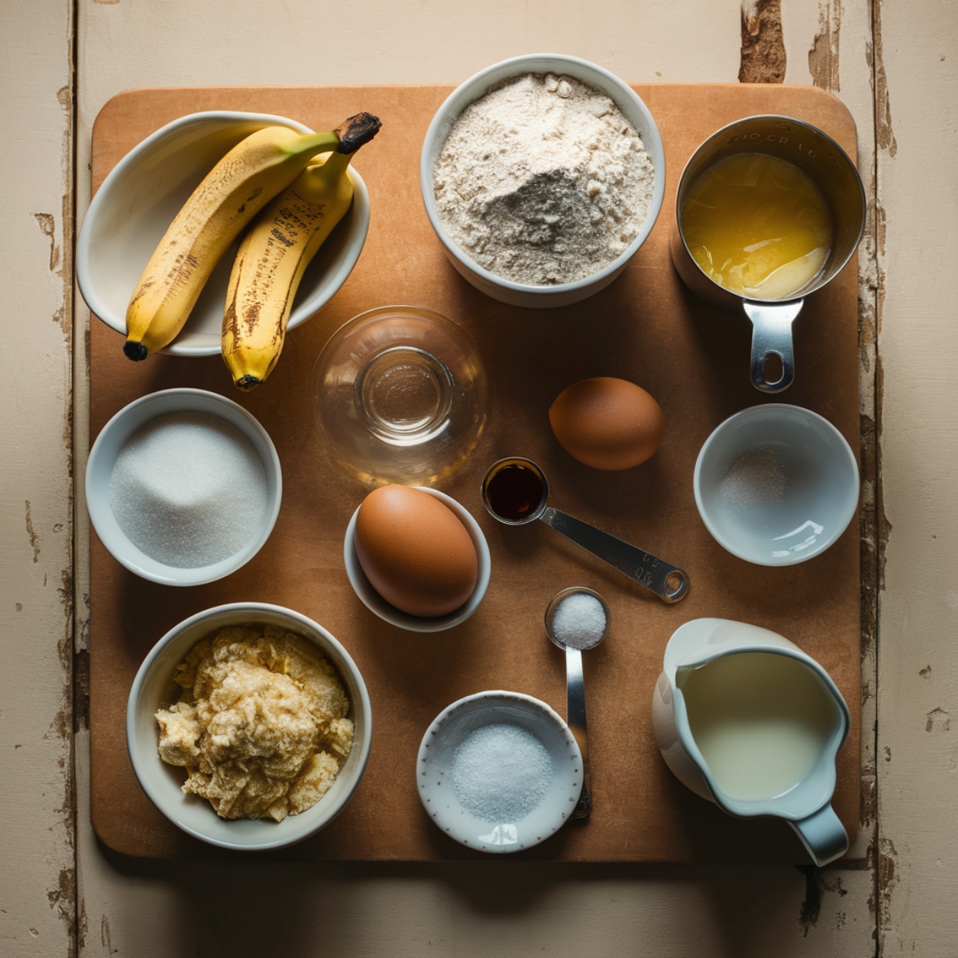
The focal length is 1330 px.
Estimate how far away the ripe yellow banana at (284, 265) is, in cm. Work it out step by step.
Edges: (364, 112), (237, 387)
Real size ~ 14.0 cm
Size in the image = sqrt((364 - 237)**2 + (387 - 112)**2) = 303 px
Distance from the camera = focal length * real size / size in the image = 1330 * 14.0 / 303 = 61.5 cm
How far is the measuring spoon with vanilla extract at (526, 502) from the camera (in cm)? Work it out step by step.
Edges: (483, 479), (689, 583)
Real size ~ 11.2 cm
Size in the image = sqrt((689 - 483)**2 + (583 - 479)**2) = 231 px
Distance from the camera = focal length * real size / size in the image = 1330 * 11.2 / 231 = 64.5 cm
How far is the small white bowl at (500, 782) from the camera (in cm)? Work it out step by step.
Edges: (416, 771), (583, 771)
Real size ~ 7.9 cm
Size in the image = 583 - 416 = 167 px
Distance from the camera = focal length * real size / size in the image = 1330 * 7.9 / 167 = 62.9 cm
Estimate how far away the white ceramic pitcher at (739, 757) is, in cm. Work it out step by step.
Edges: (680, 626), (842, 855)
Real size ~ 12.9 cm
Size in the image = sqrt((842 - 680)**2 + (855 - 626)**2) = 281 px
Distance from the camera = focal length * real size / size in the image = 1330 * 12.9 / 281 = 61.1 cm
